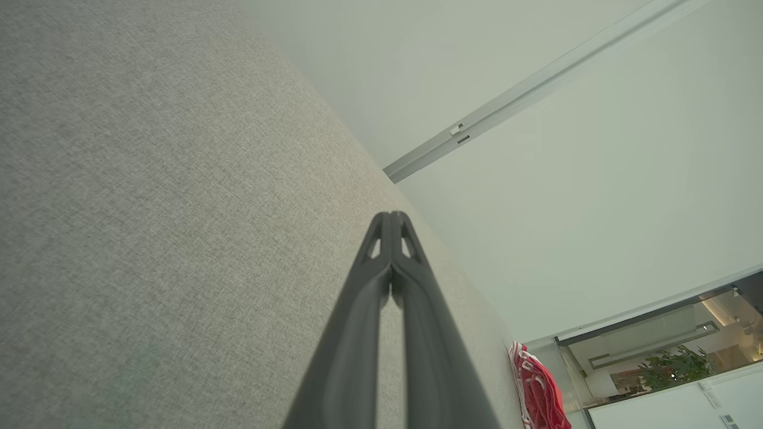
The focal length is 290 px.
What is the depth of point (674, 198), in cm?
83.2
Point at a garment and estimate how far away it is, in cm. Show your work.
Position in the image: (539, 386)
Edges: (519, 392), (555, 381)
Size in pixels = √((555 − 519)² + (392 − 381)²) = 38 px
Physical size ≈ 6.7 cm
Depth = focal length × physical size ÷ size in pixels = 290 × 6.7 ÷ 38 = 51.1 cm
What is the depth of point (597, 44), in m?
0.632
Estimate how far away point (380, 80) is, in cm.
71.0
